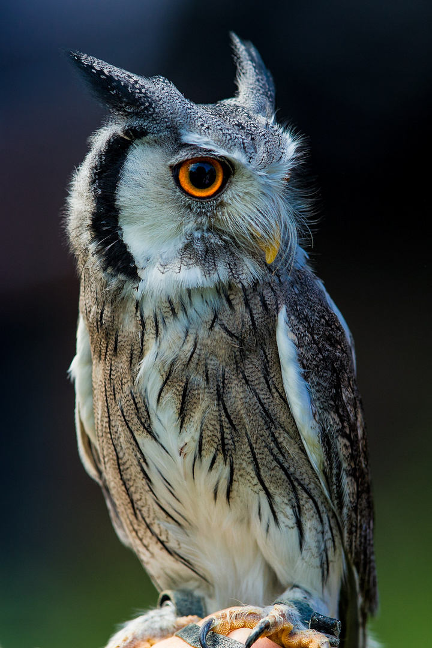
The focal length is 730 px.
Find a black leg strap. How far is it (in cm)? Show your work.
Pixel: (184, 602)
Edge pixels: (159, 594), (205, 609)
Size in pixels = √((205 - 159)² + (609 - 594)²) = 48 px
Real size ≈ 1.7 cm
Distance = focal length · real size / size in pixels = 730 · 1.7 / 48 = 25.9 cm
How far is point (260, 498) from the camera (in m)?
0.217
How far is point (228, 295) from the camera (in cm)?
20.7
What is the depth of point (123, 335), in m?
0.216
